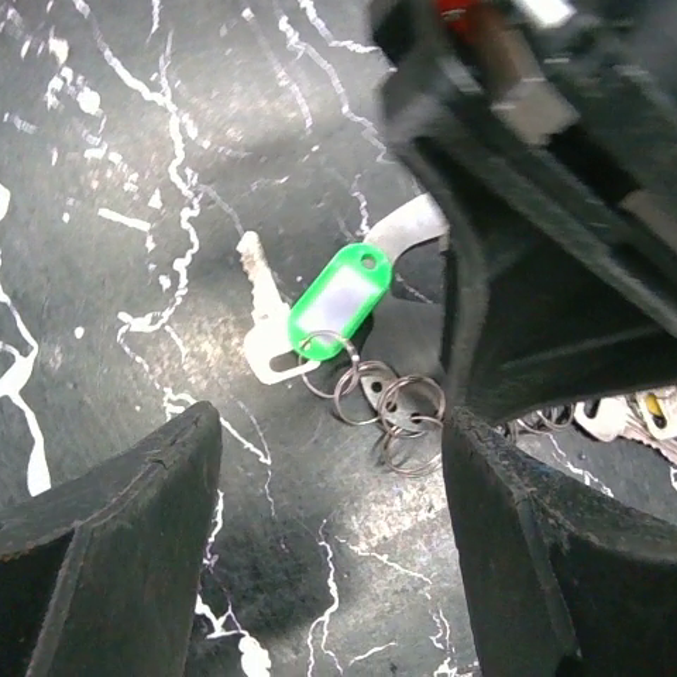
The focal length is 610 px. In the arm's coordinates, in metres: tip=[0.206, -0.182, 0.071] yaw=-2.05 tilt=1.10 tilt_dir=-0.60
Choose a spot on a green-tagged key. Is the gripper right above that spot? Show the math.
Green-tagged key: pixel (351, 285)
Spot straight below the gripper: (291, 432)
Error right in the picture ≈ 0.017 m
Error up in the picture ≈ 0.047 m
Picture right, in the arm's axes = (cos(yaw), sin(yaw)) = (cos(-2.05), sin(-2.05)) = (-0.461, -0.887)
Picture up, in the arm's axes = (-sin(yaw), cos(yaw)) = (0.887, -0.461)
Move = error right × picture right + error up × picture up = 0.017 × (-0.461, -0.887) + 0.047 × (0.887, -0.461) = (0.034, -0.037) m
New position = tip + move = (0.206, -0.182) + (0.034, -0.037) = (0.240, -0.219) m
Length of the move = √(0.034² + (-0.037)²) = 0.050 m
Lined up (within 0.02 m)? 0.050 ≥ 0.02, so no
